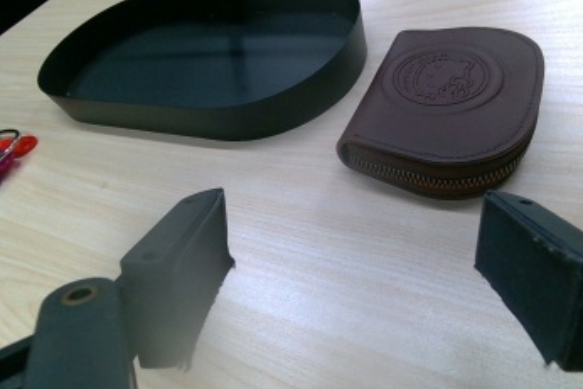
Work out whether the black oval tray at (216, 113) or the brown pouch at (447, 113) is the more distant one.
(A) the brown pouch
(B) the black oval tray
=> (B)
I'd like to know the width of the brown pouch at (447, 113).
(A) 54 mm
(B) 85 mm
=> (B)
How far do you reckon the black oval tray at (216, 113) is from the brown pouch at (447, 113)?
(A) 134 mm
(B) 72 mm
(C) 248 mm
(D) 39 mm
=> (A)
